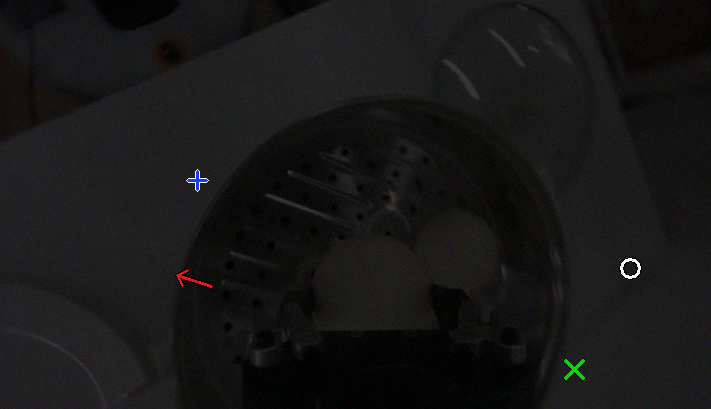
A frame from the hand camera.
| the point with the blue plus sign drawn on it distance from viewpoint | 41.4 cm. |
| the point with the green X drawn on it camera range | 55.5 cm. |
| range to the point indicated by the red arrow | 40.9 cm. |
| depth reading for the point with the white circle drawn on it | 63.8 cm. |
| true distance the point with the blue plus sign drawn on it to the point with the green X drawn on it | 59.7 cm. |
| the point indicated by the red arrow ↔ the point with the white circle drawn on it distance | 71.6 cm. |
